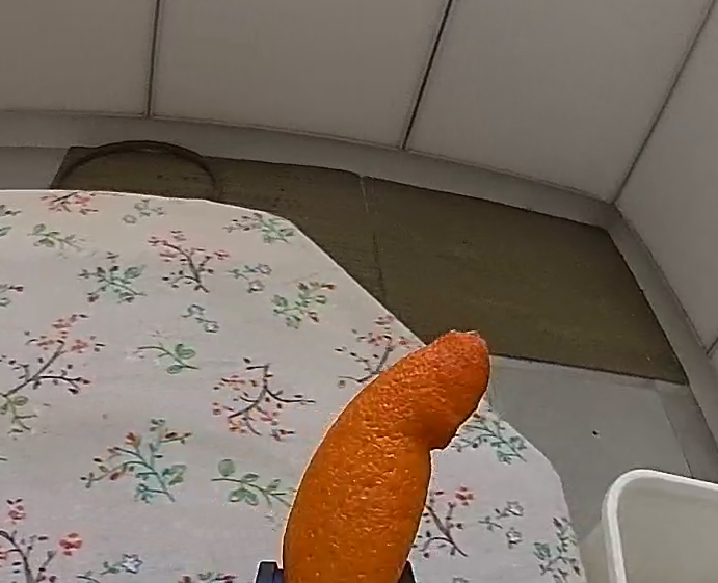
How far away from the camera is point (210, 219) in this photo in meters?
0.450

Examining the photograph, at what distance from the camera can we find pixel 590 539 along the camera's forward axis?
339 mm

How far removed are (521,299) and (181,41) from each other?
0.626 meters

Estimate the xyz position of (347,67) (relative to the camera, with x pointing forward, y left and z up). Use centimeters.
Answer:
(92.6, 1.5, 34.0)

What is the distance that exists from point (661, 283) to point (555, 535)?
79.2 centimetres

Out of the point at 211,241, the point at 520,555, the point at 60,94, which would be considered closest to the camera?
the point at 520,555

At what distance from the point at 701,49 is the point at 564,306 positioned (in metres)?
0.495

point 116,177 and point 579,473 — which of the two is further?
point 116,177

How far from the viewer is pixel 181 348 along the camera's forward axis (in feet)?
1.159

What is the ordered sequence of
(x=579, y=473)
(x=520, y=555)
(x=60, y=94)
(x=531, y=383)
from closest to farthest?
(x=520, y=555), (x=579, y=473), (x=531, y=383), (x=60, y=94)

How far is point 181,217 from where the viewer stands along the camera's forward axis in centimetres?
44.2

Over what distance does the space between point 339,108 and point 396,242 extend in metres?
0.228

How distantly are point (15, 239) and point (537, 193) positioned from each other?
92.3 centimetres

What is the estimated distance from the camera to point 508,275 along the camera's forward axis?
0.975 metres

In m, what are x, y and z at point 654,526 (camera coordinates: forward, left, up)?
(0.387, -0.206, -0.152)

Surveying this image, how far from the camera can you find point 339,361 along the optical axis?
38.5 cm

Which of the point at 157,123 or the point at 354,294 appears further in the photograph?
the point at 157,123

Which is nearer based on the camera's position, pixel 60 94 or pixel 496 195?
pixel 60 94

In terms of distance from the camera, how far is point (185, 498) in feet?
0.939

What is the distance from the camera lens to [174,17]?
842 mm

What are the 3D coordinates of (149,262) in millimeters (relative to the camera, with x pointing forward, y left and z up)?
(393, 132, 22)

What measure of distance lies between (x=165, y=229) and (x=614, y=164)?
34.54 inches

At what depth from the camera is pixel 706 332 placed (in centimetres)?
82.9
